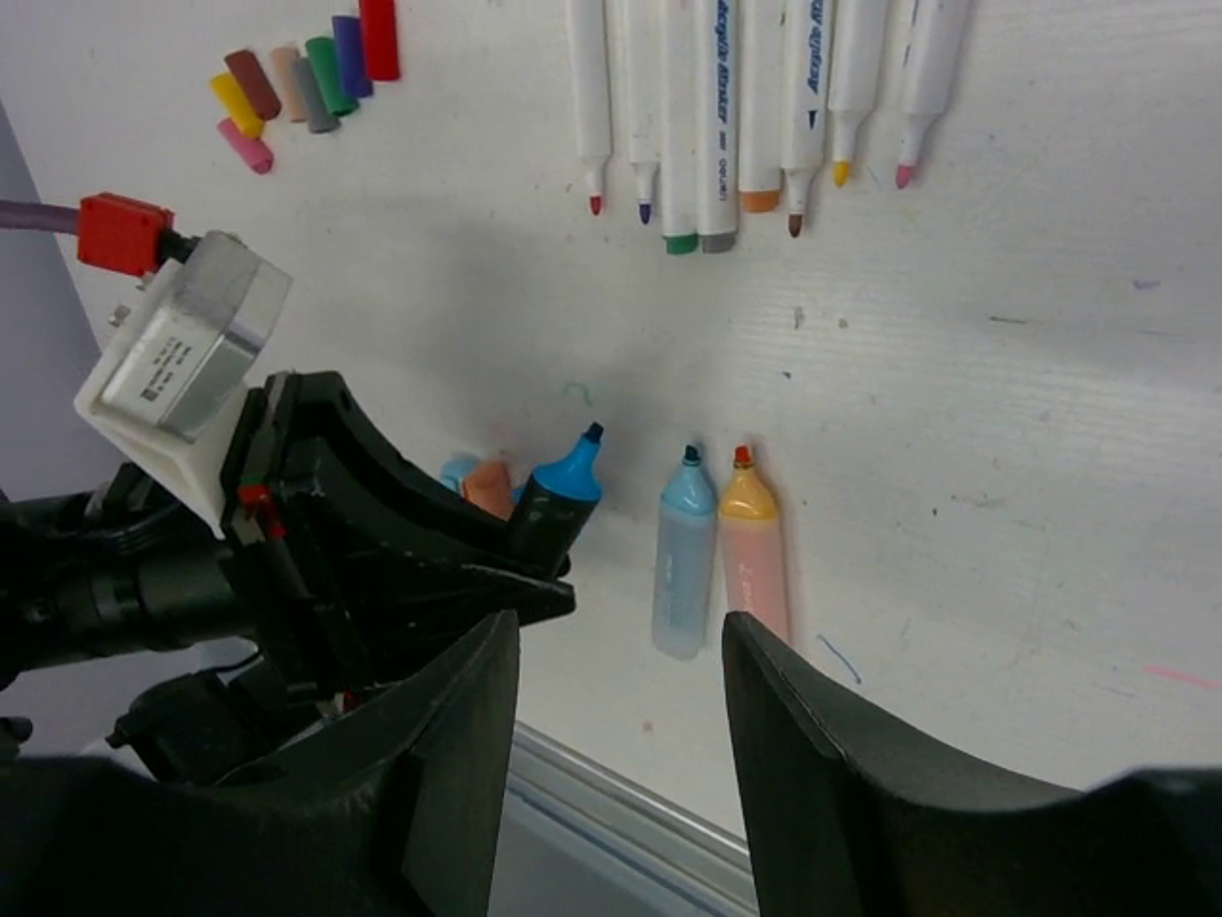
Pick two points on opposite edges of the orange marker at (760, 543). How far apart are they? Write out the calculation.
Physical size ≈ 2.3 cm
Edges: (722, 548), (781, 541)
Apparent size = √((781 - 722)² + (548 - 541)²) = 59 px
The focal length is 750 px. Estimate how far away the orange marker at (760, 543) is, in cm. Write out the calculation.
Distance = focal length × physical size / apparent size = 750 × 2.3 / 59 = 29.2 cm
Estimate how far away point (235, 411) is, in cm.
23.0
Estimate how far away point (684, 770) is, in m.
0.38
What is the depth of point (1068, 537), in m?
0.22
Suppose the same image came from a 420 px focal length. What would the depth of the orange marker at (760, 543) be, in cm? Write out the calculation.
Distance = focal length × physical size / apparent size = 420 × 2.3 / 59 = 16.4 cm
